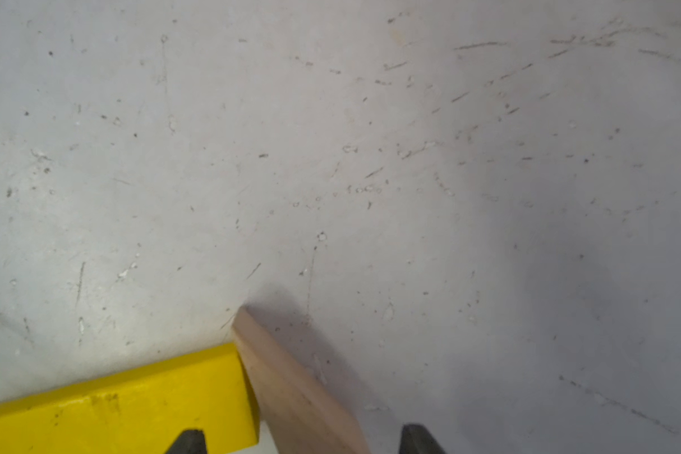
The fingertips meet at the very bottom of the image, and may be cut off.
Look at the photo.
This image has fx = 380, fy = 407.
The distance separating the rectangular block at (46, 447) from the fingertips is 8.6 cm.
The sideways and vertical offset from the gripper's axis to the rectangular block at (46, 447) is 8.2 cm left and 2.2 cm down.
